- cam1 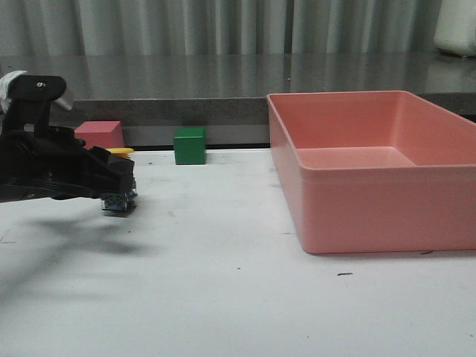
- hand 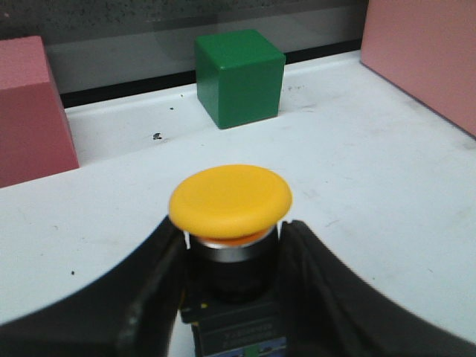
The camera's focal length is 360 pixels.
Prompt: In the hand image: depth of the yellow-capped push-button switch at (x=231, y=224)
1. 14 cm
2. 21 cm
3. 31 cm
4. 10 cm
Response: 4

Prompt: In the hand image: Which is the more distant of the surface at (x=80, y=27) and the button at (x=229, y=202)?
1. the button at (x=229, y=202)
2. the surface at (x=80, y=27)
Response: 2

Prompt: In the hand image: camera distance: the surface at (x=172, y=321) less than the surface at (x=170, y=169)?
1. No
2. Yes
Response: 2

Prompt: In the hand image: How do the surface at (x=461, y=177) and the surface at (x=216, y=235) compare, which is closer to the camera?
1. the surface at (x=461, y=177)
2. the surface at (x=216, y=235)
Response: 2

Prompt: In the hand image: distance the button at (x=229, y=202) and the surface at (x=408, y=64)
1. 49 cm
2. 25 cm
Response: 2

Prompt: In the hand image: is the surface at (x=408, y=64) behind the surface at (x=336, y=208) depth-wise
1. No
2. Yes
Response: 2

